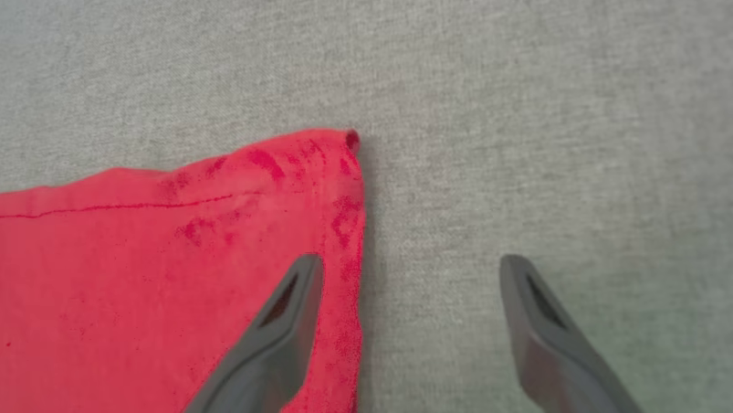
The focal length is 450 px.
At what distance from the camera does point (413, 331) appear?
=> About 11.7 centimetres
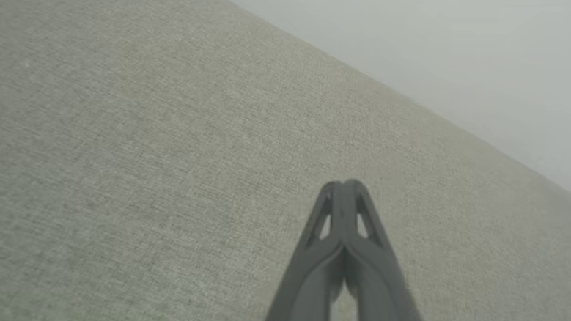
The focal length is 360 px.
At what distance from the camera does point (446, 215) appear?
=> About 29.3 centimetres
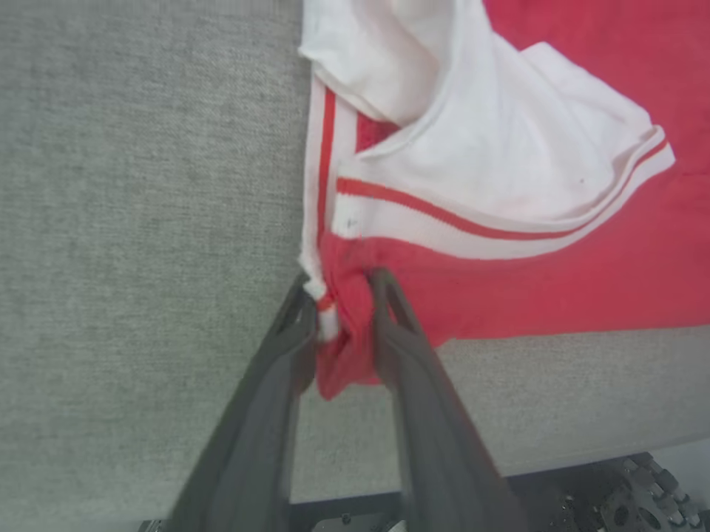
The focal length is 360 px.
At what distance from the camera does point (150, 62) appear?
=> About 10.9 centimetres
